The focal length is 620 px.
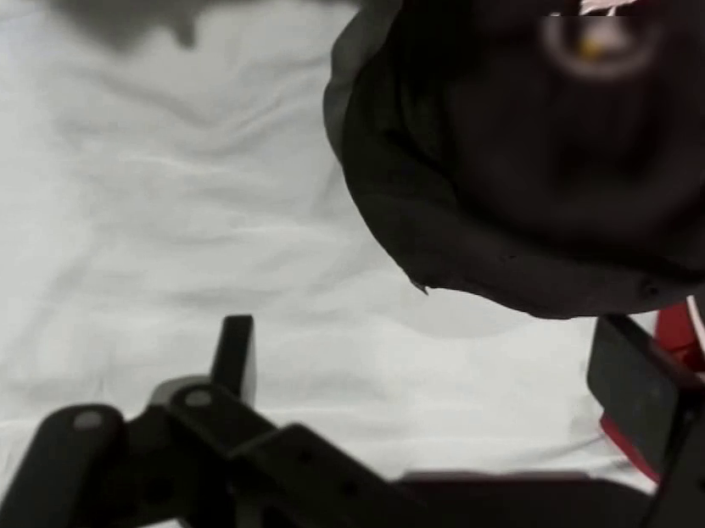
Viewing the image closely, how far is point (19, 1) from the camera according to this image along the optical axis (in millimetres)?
290

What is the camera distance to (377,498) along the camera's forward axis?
83 millimetres

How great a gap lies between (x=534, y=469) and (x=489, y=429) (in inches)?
2.87

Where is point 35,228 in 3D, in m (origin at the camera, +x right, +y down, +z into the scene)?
(-0.189, -0.021, 0.359)

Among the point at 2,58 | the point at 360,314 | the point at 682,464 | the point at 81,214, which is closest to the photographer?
the point at 682,464

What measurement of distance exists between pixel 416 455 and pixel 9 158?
0.374 metres

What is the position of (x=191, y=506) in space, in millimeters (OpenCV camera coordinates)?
(-30, 46, 114)

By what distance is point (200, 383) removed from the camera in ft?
0.388

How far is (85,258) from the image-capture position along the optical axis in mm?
375

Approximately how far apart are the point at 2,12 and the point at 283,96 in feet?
0.472

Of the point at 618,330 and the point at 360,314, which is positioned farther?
the point at 360,314

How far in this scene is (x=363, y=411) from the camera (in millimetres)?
482

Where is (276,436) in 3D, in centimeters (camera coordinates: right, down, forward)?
(-1.2, 2.7, 9.6)

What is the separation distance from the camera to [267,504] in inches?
3.51

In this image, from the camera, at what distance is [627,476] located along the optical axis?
577 millimetres

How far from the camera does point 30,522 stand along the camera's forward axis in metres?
0.081

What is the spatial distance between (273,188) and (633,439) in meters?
0.270

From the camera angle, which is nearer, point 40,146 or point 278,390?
point 40,146

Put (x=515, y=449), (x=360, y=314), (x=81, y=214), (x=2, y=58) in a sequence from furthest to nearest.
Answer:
1. (x=515, y=449)
2. (x=360, y=314)
3. (x=81, y=214)
4. (x=2, y=58)

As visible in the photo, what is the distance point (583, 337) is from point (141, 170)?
34.2cm

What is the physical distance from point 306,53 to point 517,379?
299 millimetres

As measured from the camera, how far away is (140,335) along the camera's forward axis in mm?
410

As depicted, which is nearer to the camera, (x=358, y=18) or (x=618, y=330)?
(x=618, y=330)
